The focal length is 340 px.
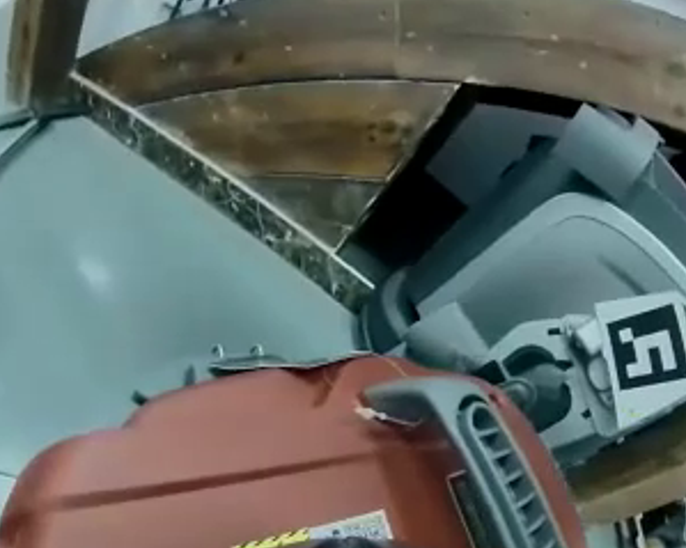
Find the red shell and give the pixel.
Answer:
(212,500)

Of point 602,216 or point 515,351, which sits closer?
point 515,351

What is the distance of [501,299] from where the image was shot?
551 millimetres

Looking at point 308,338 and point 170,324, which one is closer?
point 170,324

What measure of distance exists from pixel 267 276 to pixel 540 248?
1.795 feet

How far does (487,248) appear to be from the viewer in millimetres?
565

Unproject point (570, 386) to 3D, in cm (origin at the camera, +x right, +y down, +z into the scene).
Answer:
(18.1, 7.9, 23.4)

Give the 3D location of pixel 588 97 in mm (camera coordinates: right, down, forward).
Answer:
(381, -306, 492)

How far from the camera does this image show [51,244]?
56.0 centimetres

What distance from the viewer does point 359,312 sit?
2.688 ft

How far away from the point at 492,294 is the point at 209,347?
0.494 metres

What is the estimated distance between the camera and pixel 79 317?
1.612 feet

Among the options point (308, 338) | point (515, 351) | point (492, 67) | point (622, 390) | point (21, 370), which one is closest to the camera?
point (622, 390)

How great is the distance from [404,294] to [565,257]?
1.038ft

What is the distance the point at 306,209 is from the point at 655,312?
0.683 metres

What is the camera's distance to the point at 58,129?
0.803 metres

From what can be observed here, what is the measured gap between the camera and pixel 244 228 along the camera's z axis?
33.64 inches

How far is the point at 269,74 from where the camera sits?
27.15 inches

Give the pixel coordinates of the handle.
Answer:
[496,475]
